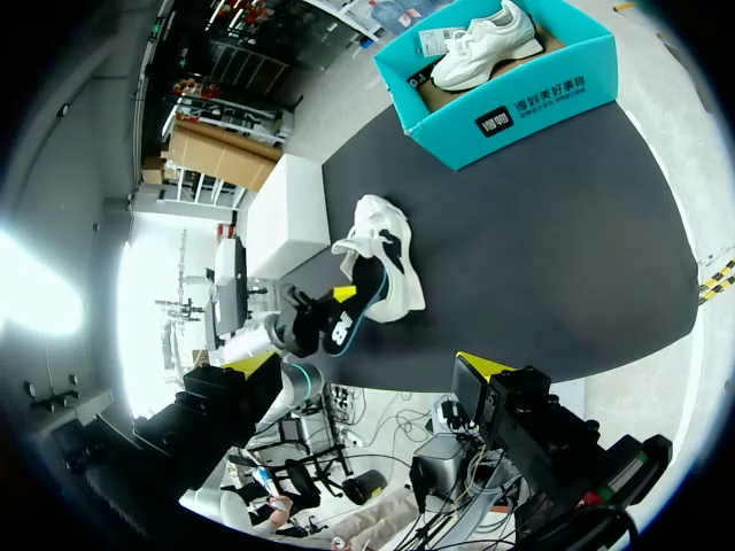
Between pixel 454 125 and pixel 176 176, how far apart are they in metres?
4.81

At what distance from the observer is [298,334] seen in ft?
1.36

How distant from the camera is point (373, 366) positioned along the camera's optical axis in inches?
21.84

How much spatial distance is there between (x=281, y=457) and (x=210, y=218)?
175.06 inches

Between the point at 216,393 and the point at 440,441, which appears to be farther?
the point at 440,441

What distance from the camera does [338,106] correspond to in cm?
216.1

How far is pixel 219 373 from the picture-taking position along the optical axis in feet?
0.24

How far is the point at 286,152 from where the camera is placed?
9.894 feet

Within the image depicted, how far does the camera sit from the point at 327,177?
740 mm

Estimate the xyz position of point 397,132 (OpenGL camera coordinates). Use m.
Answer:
(0.072, 0.345, -0.534)

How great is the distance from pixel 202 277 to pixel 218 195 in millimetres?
1916

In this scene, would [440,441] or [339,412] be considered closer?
[440,441]

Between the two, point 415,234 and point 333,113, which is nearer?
point 415,234

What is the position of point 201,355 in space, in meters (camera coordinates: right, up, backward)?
(-2.814, -1.419, -3.198)

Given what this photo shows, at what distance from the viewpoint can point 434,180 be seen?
1.506 feet

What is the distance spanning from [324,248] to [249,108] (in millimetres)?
3326

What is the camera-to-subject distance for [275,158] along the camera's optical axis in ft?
10.16

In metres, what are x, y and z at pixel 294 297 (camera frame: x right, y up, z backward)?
(-0.140, -0.051, -0.440)

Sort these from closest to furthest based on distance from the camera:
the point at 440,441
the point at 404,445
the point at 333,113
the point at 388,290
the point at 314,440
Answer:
the point at 388,290 → the point at 440,441 → the point at 404,445 → the point at 314,440 → the point at 333,113

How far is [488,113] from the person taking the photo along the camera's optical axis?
0.27 metres

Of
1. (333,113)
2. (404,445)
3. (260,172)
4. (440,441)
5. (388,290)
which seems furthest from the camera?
(260,172)

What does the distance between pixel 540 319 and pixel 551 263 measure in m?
0.09

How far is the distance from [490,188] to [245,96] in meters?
3.91
